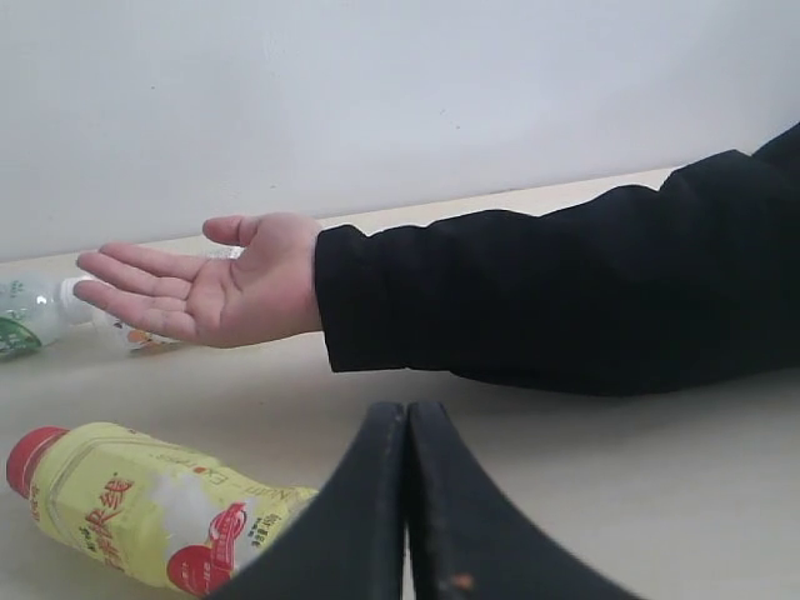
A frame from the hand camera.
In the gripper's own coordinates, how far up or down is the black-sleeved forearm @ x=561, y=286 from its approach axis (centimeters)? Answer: 4.0 centimeters down.
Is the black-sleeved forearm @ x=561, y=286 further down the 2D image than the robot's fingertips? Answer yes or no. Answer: No.
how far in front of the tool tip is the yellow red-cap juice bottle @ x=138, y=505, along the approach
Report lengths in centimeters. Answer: 13.4 centimeters.
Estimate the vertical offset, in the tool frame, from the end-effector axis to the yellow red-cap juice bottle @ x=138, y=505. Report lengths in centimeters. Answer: 12.7 centimeters down.
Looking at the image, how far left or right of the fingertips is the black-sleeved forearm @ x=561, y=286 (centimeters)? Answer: 8.3 centimeters right.
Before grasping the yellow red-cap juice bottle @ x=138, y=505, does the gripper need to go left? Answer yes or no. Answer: Yes.
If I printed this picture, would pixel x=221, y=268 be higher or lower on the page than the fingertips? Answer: Higher.
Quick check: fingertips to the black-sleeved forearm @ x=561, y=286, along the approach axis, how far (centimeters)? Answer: 18.6 centimeters.
